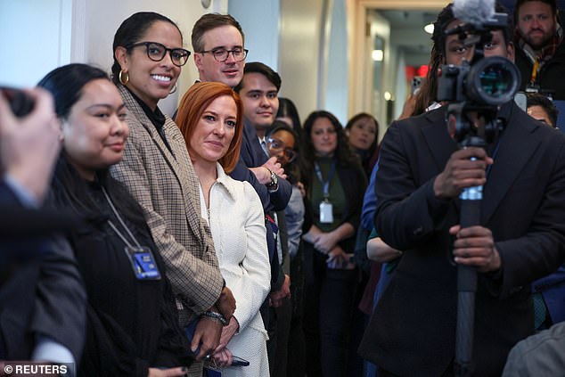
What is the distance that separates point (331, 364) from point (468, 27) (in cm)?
313

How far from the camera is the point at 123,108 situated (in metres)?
2.02

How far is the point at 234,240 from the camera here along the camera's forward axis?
276 centimetres

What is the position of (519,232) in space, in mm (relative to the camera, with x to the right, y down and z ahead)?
(585, 108, 1960)

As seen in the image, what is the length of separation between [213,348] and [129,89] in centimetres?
88

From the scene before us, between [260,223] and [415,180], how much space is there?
97 cm

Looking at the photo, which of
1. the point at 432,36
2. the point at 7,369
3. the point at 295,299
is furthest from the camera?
the point at 295,299

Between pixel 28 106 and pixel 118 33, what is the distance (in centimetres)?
180

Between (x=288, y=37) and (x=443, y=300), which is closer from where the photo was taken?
(x=443, y=300)

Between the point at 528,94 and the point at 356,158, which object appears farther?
the point at 356,158

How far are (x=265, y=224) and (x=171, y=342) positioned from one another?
3.64 ft

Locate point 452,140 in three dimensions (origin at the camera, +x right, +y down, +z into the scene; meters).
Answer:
(0.44, -0.12, 2.04)

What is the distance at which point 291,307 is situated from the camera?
3.81 m

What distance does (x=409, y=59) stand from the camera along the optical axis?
19078 mm

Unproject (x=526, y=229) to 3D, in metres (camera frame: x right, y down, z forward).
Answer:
(0.60, 0.10, 1.97)

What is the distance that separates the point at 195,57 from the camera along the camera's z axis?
3.38 metres

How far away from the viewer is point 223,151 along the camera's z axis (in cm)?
291

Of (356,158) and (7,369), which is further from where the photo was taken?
(356,158)

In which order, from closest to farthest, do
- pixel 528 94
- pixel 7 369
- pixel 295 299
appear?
1. pixel 7 369
2. pixel 528 94
3. pixel 295 299

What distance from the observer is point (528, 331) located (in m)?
2.01

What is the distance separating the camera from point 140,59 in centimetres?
263

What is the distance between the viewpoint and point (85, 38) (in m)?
2.68

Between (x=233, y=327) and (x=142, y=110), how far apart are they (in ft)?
2.58
